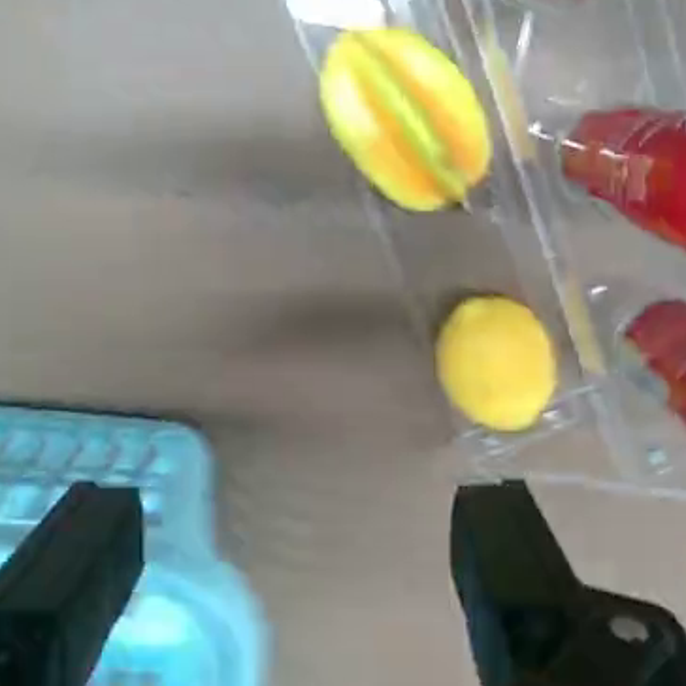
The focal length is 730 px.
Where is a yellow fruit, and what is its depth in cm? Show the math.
Position in the image: (496, 359)
Edges: (439, 334), (553, 391)
Apparent size = √((553 − 439)² + (391 − 334)²) = 127 px
Real size ≈ 7.2 cm
Depth = focal length × real size / apparent size = 730 × 7.2 / 127 = 41.4 cm
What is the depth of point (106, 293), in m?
0.426
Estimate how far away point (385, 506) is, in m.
0.482
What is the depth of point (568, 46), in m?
0.415
